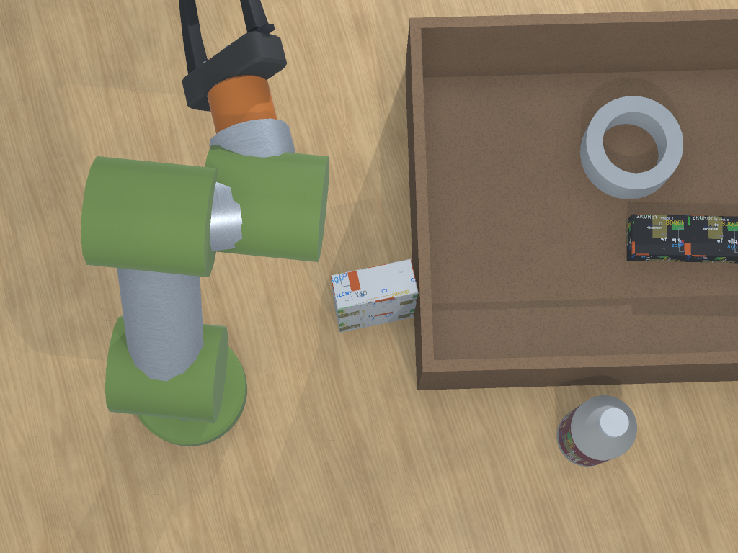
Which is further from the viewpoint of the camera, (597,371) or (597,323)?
(597,323)

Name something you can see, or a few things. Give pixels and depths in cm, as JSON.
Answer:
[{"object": "box", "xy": [375, 295], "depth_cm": 150.1}]

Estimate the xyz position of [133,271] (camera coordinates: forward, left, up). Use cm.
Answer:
(128.1, 21.7, 0.4)

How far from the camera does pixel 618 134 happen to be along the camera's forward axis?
5.595 ft

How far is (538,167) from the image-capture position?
1.697 m

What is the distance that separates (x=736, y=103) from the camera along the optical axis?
1713 mm

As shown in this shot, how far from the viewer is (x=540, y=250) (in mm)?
1677

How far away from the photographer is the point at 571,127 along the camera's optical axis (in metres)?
1.707

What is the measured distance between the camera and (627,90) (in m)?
1.716

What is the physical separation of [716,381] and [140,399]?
686 millimetres

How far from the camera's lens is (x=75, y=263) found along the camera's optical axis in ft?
5.495

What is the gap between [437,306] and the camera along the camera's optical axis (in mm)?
1663

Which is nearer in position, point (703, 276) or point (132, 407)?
point (132, 407)

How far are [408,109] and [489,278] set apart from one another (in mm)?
225

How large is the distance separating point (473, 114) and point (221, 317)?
15.62 inches

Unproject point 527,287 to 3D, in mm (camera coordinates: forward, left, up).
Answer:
(1668, -191, -13)

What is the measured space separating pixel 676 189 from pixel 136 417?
706mm

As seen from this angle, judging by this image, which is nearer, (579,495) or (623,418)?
(623,418)
